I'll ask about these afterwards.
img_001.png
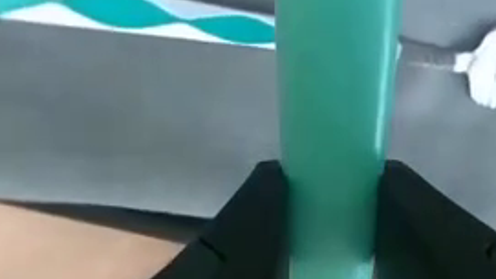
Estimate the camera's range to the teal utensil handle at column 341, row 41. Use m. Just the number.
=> 0.081
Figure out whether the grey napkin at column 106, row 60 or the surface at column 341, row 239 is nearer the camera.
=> surface at column 341, row 239
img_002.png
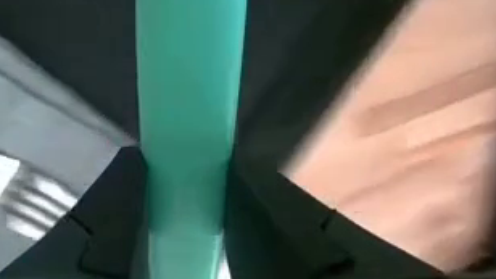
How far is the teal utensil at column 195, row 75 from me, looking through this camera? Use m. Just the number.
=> 0.082
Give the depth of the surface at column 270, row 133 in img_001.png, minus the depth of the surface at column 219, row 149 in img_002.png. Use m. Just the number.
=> 0.125
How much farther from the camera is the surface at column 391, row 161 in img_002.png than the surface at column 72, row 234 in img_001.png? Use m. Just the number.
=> 0.195
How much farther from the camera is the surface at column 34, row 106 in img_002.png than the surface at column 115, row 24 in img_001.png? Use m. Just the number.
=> 0.030
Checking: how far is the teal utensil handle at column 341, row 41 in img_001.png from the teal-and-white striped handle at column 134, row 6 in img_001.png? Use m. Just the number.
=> 0.128
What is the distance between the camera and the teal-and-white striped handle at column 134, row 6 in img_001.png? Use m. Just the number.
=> 0.195
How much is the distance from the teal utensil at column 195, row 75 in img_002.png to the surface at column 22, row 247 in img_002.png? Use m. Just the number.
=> 0.203
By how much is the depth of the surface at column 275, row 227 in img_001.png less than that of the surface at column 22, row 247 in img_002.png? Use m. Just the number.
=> 0.165
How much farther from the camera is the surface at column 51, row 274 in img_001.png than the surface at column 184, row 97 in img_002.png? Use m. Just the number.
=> 0.172
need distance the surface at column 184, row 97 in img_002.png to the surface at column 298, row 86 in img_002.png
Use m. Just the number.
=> 0.242
